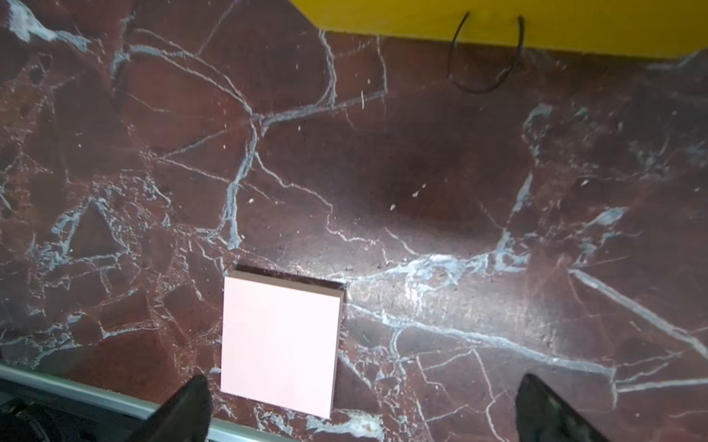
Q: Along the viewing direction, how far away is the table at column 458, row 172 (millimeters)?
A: 182 millimeters
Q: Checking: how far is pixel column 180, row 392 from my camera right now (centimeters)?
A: 8.7 centimeters
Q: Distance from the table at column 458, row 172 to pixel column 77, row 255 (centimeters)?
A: 27.7 centimeters
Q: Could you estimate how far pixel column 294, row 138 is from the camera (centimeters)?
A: 19.9 centimeters
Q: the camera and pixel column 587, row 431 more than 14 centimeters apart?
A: no
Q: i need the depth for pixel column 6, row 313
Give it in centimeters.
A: 27.2 centimeters
